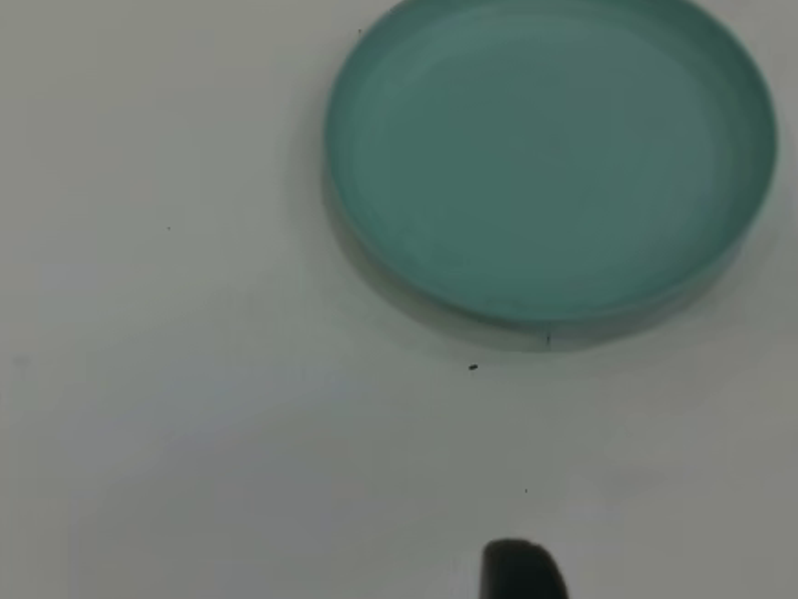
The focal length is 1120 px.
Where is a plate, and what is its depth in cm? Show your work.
Pixel: (549, 141)
Edge pixels: (324, 145), (776, 145)
Apparent size = 776 − 324 = 452 px
Real size ≈ 19.9 cm
Depth = focal length × real size / apparent size = 1120 × 19.9 / 452 = 49.3 cm
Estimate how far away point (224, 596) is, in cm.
44.2
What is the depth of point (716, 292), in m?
0.483
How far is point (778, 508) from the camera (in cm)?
43.8
